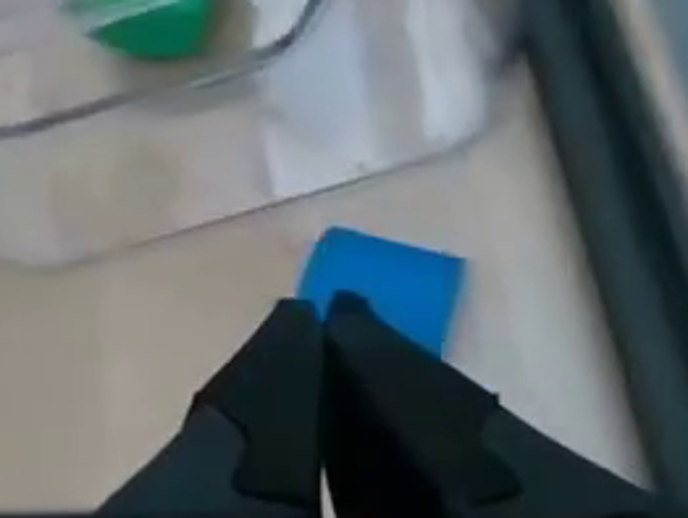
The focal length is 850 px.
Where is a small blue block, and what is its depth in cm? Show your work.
Position in the image: (408, 277)
Edges: (308, 260), (452, 308)
Apparent size = sqrt((452 - 308)^2 + (308 - 260)^2) = 152 px
True size: about 3.0 cm
Distance from the camera = focal length * true size / apparent size = 850 * 3.0 / 152 = 16.8 cm
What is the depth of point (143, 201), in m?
0.211
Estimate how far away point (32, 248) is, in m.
0.213
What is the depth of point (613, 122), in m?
0.174
